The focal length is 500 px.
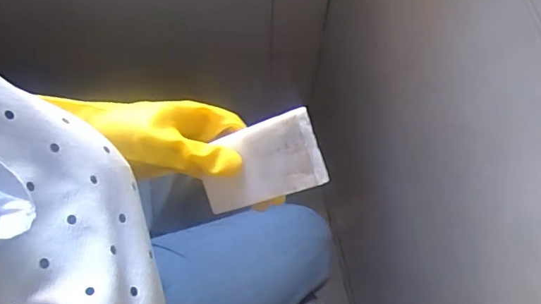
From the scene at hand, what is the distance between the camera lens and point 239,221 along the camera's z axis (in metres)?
0.688

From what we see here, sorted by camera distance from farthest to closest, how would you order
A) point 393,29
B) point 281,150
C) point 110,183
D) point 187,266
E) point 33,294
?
1. point 393,29
2. point 187,266
3. point 281,150
4. point 110,183
5. point 33,294

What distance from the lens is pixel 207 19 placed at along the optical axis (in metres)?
0.895

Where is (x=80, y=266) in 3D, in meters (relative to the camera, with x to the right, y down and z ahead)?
(-0.103, 0.062, 0.266)

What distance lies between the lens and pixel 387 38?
85.4 centimetres

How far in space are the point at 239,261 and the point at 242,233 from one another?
4.4cm

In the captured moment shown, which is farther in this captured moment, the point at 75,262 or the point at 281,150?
the point at 281,150

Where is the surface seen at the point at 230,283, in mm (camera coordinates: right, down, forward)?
(-50, 164, 617)

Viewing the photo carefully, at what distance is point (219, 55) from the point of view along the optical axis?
3.159 ft

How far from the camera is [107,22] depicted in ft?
2.703

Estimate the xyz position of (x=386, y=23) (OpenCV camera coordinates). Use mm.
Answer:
(193, -213, 836)

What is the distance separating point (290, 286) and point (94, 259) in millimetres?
402

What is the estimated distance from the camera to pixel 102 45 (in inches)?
33.66

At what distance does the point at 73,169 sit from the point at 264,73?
726 mm

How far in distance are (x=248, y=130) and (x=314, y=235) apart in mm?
345

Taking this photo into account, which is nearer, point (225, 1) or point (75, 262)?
point (75, 262)

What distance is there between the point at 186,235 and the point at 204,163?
312 mm

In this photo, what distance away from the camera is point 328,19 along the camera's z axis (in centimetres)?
90.0

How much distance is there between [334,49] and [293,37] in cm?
8.0

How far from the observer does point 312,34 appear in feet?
3.048

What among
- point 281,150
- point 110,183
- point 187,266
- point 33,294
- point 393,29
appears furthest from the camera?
point 393,29

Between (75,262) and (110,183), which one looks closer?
(75,262)

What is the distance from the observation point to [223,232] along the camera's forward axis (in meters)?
0.669
